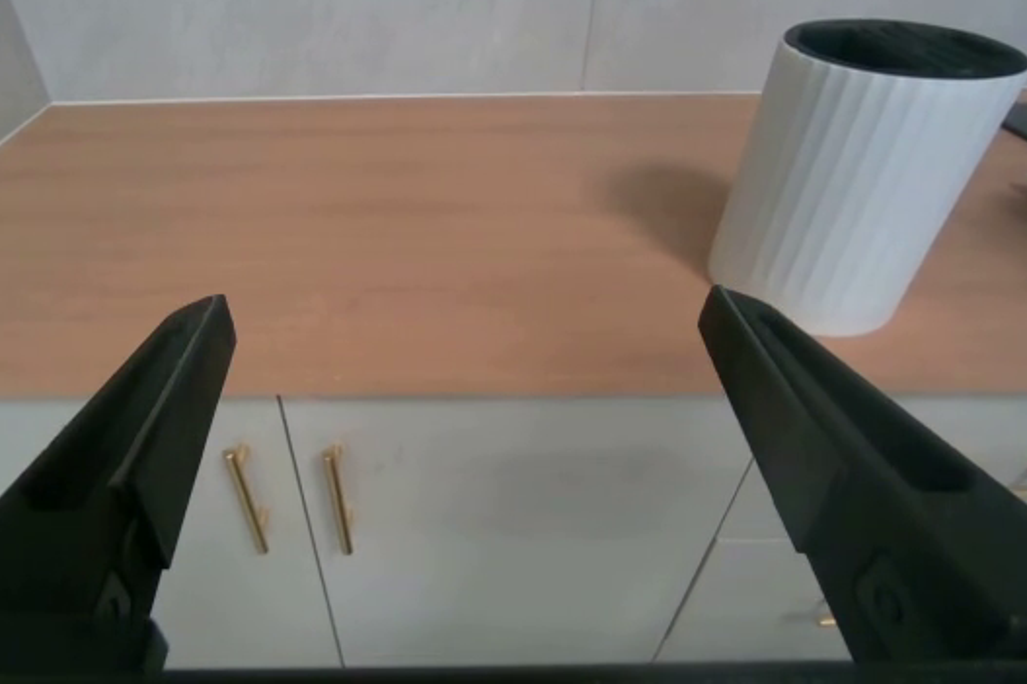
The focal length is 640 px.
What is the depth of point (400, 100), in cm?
93.0
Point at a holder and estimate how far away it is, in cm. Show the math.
Pixel: (864, 178)
Opposite edges: (758, 109), (949, 209)
Size in the image = sqrt((949 - 758)^2 + (209 - 109)^2) = 216 px
Actual size: about 14.4 cm
Depth = focal length * actual size / size in the image = 640 * 14.4 / 216 = 42.7 cm
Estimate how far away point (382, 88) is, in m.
0.93
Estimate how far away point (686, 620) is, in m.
0.76
